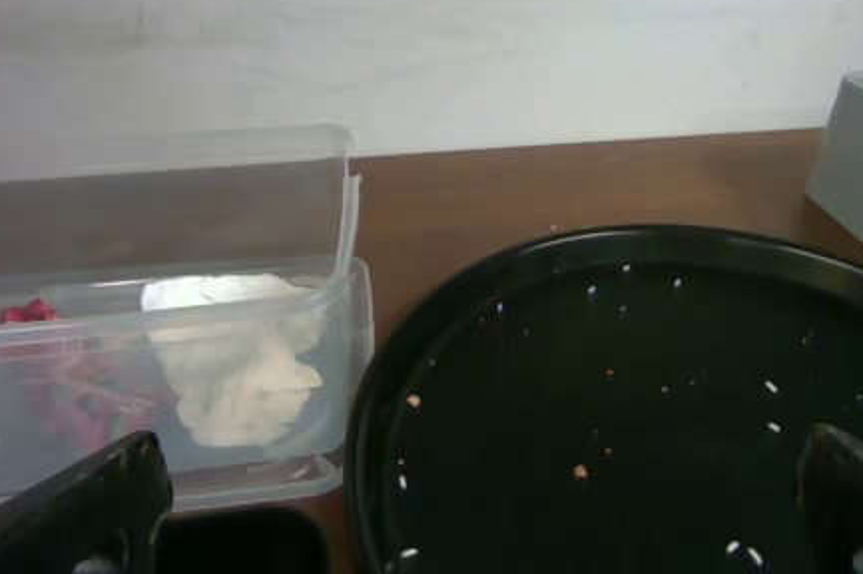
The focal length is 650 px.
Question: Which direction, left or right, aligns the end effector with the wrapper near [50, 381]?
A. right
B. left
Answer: B.

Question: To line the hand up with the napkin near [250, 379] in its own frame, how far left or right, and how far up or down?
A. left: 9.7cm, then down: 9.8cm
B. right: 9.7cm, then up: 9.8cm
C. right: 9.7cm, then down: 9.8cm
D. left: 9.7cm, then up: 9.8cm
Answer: A.

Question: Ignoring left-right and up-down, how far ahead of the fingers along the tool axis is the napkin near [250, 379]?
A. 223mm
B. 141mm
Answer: B.

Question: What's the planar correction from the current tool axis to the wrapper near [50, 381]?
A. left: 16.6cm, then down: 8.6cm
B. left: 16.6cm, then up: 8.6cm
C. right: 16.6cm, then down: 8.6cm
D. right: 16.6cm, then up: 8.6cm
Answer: A.

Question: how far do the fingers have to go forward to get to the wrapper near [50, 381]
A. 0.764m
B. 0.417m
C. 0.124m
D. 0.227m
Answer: C.

